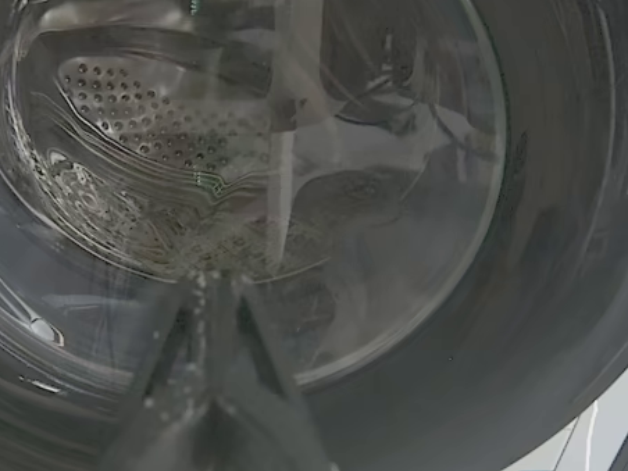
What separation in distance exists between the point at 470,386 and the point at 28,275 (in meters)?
0.26

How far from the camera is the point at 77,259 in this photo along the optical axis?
405mm

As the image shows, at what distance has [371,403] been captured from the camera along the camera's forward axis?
408 millimetres

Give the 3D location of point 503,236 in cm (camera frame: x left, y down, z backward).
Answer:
(-9.4, 0.1, -35.6)

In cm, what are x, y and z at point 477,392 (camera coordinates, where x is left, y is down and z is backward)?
(-8.9, 8.7, -38.8)

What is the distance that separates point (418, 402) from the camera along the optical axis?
1.304 ft

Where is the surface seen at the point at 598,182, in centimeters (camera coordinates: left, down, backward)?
(-12.8, -2.4, -32.7)

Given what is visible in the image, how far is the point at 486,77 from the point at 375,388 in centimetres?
18.7

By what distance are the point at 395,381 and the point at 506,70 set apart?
18.4 cm

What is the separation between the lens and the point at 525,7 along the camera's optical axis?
0.30m

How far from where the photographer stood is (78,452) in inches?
15.47

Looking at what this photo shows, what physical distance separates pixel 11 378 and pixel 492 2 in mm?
324

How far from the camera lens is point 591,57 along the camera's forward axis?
0.30m

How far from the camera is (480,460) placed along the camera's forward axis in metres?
0.40

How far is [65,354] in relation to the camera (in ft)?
1.31

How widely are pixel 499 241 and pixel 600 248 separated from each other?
0.05 metres

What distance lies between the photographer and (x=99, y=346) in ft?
1.33

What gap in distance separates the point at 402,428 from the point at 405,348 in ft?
0.16
